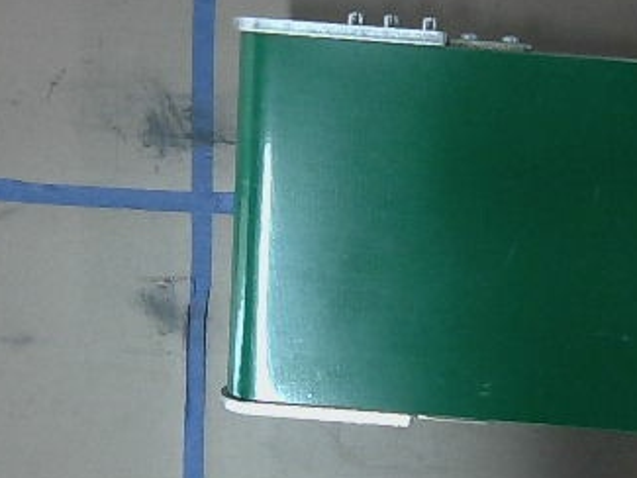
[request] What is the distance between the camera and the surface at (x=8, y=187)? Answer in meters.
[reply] Estimated at 0.451 meters.
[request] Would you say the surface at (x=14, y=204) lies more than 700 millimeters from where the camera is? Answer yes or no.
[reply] no
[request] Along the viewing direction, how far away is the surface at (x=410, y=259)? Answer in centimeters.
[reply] Roughly 36.2 centimeters.
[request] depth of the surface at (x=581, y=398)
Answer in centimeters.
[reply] The camera is 36.3 centimeters from the surface at (x=581, y=398).
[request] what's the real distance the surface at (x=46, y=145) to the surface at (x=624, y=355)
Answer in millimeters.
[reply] roughly 282 millimeters
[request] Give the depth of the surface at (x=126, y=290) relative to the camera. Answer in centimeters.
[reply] The camera is 45.4 centimeters from the surface at (x=126, y=290).
